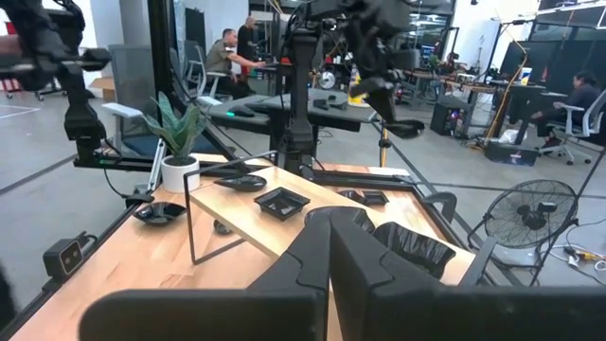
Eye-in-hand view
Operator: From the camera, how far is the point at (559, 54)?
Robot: The distance from the camera to the point at (559, 54) is 353 centimeters.
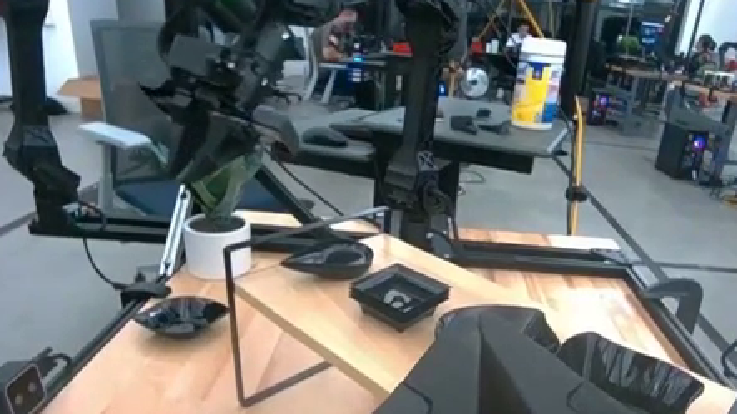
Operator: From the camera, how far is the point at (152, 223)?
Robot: The distance from the camera to the point at (152, 223) is 95 centimeters.
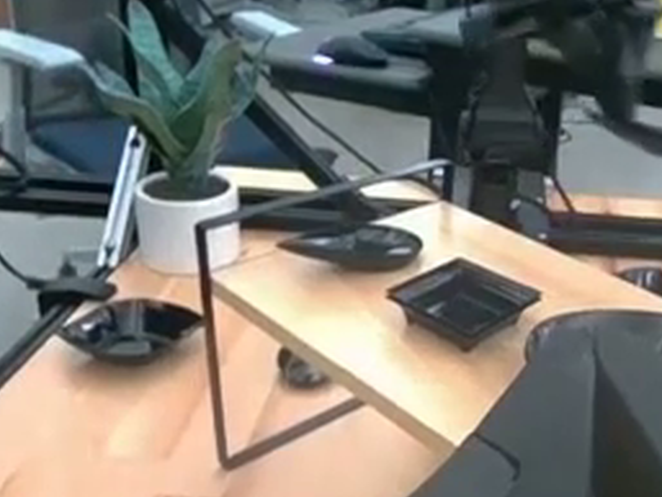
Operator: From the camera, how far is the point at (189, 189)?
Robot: The distance from the camera to the point at (189, 189) is 85 centimeters.
